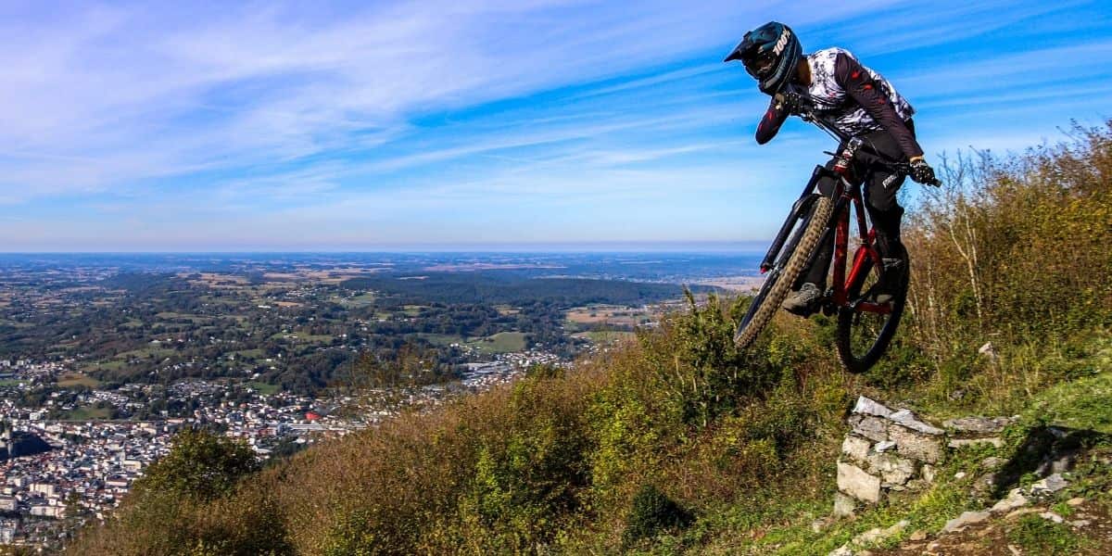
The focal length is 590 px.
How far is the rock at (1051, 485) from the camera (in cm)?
536.7
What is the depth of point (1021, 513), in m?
5.121
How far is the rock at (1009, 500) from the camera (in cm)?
551.2
